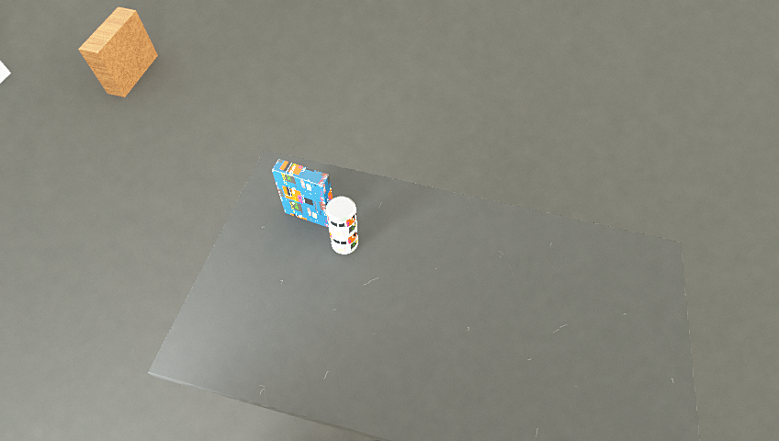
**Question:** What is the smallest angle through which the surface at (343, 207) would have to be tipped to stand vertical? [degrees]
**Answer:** 90 degrees

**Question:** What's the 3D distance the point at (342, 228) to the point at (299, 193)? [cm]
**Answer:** 11.7 centimetres

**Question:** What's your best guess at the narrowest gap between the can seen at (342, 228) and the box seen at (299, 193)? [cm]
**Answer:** 2.2 centimetres

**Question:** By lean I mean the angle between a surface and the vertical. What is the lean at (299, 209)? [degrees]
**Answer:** 0 degrees

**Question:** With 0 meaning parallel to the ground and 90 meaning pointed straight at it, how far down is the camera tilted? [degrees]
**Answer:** 59 degrees

